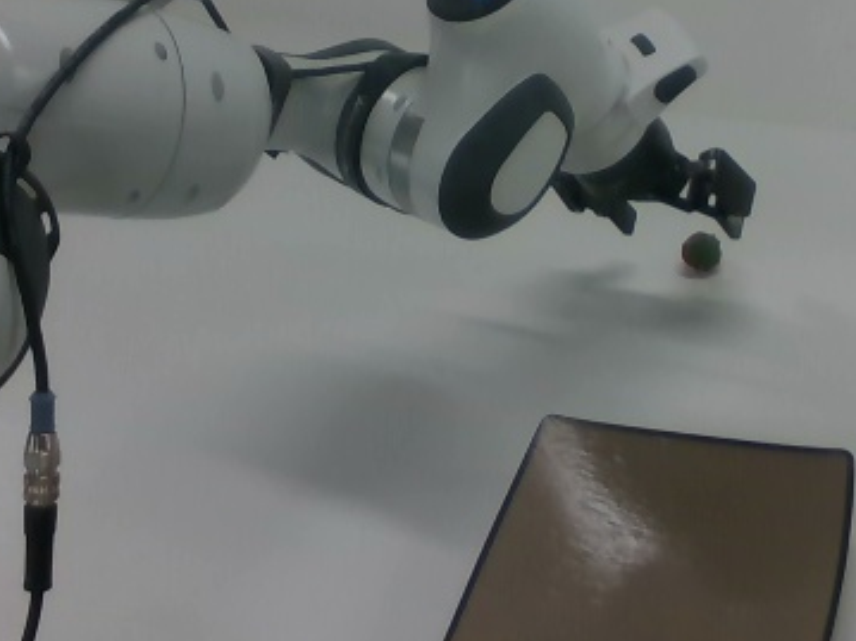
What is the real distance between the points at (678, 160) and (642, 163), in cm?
4.6
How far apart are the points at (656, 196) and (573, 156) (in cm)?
10.9
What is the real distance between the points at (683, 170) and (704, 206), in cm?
4.0
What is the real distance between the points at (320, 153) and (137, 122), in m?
0.270
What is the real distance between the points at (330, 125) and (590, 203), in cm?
27.8
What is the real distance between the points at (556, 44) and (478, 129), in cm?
7.5
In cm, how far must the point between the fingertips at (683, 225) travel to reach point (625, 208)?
4.7
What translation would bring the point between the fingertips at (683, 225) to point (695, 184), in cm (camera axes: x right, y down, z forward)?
-0.1, -3.3, -6.3
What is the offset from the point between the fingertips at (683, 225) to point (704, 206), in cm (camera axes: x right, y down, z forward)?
0.5, -1.7, -7.3
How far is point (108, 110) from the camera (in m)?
0.671
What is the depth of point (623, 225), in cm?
115.1
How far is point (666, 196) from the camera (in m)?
1.060
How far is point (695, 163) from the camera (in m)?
1.042
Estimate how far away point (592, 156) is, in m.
0.977
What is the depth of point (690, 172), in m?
1.042
